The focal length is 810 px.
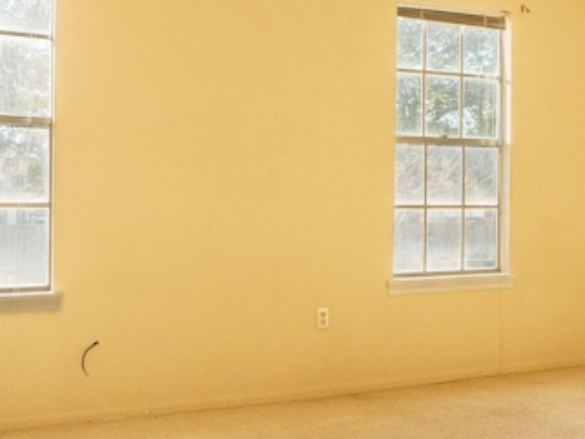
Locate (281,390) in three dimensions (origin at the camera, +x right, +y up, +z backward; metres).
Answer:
(-0.05, -0.90, -4.31)

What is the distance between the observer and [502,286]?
15.8 ft

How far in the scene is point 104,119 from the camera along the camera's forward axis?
393 cm

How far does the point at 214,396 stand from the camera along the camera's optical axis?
417 centimetres

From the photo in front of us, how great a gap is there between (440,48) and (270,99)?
3.74 feet

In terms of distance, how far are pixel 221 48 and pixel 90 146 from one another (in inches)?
31.9

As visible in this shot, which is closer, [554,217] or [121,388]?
[121,388]

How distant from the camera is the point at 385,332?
4532mm

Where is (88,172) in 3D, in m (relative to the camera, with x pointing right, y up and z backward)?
(-0.94, 0.22, -3.91)

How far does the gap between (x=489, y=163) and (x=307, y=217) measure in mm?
1276

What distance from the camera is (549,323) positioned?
4.97 m

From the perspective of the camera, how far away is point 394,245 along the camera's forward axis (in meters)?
4.59

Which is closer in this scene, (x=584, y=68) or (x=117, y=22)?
(x=117, y=22)

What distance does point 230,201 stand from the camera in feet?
13.7

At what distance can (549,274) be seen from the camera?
4971mm

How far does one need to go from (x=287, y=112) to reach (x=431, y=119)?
92 cm

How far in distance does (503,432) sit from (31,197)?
7.92 feet

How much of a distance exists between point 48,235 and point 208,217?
2.45 feet

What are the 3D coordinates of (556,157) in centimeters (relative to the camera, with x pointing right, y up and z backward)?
(166, 39, -497)

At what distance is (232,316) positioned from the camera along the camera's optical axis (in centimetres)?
420
